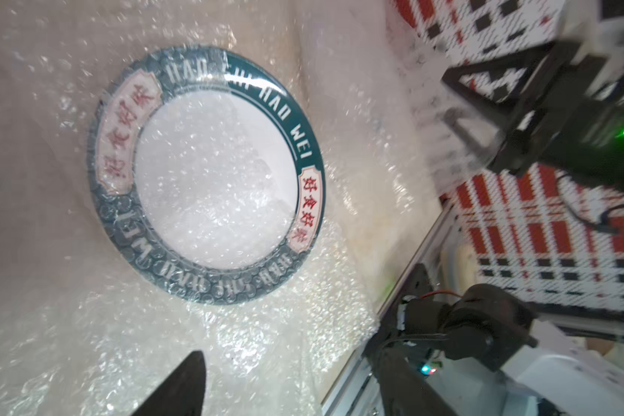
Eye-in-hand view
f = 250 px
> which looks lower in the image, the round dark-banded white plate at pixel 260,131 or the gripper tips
the gripper tips
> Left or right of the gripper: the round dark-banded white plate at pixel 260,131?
left
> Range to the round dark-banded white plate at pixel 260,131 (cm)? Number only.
27.1
